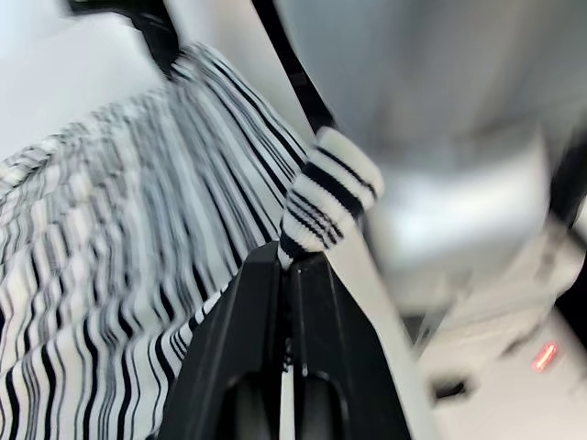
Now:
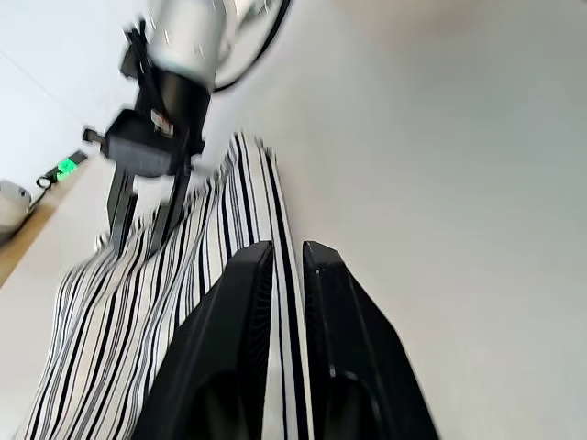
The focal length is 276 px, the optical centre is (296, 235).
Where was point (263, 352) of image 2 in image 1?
on the gripper
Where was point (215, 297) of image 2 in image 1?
on the gripper
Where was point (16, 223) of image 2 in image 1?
out of view
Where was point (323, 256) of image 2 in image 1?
on the gripper
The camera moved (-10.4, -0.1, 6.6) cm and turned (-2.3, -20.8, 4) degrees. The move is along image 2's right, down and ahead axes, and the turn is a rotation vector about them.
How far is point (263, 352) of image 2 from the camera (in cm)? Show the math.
In image 1: it moves with the camera, so can't triangulate
Depth ~ 6.8 cm
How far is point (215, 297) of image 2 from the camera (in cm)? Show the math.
In image 1: it moves with the camera, so can't triangulate
Depth ~ 6.4 cm
